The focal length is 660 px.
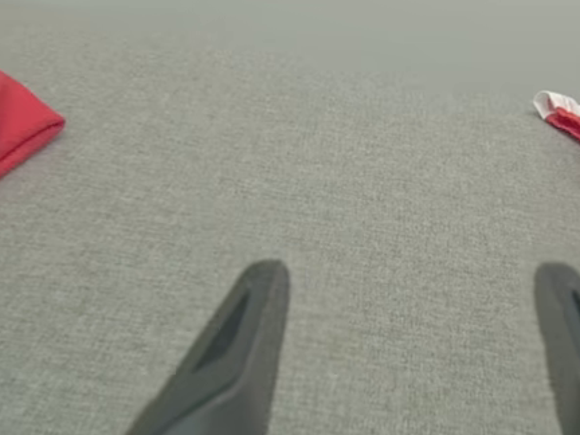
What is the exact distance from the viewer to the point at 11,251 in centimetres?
23.5

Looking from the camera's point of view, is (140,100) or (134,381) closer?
(134,381)

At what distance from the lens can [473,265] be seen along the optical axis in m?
0.24

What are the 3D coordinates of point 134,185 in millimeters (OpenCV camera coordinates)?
(-57, -12, 269)

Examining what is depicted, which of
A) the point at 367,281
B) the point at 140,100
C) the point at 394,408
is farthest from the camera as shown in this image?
the point at 140,100

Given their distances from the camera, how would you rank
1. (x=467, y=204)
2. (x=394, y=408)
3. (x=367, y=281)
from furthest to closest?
(x=467, y=204) → (x=367, y=281) → (x=394, y=408)

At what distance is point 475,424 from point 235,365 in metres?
0.12

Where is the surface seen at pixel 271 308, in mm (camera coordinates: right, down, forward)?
(-2, 13, 95)

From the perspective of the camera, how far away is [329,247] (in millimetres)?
243

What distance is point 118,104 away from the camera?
0.33m

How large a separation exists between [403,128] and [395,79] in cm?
6.1

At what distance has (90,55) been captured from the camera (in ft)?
1.22

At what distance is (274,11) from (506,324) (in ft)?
1.83

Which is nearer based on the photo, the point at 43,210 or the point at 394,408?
the point at 394,408

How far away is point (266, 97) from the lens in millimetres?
344

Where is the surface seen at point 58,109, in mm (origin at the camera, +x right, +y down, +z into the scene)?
(-99, -47, 315)

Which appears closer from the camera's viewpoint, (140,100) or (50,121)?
(50,121)

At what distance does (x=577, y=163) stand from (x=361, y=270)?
0.15 metres

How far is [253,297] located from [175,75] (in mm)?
281

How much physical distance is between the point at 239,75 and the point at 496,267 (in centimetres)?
18.9

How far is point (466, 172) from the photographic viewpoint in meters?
0.29

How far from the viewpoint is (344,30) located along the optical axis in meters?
0.70

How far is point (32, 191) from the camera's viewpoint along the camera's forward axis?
0.862 ft
